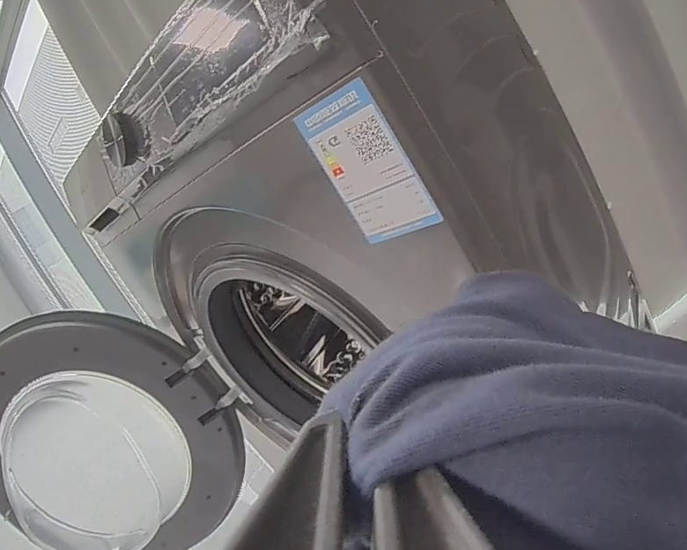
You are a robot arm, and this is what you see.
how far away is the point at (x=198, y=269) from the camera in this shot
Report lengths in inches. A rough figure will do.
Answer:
About 21in
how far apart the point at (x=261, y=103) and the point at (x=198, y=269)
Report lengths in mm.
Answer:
About 278mm
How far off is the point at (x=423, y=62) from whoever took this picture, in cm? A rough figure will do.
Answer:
About 31cm
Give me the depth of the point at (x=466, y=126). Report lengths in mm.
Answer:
About 331mm
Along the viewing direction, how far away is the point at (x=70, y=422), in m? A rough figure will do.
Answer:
About 0.61m
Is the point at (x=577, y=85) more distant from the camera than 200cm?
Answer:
No
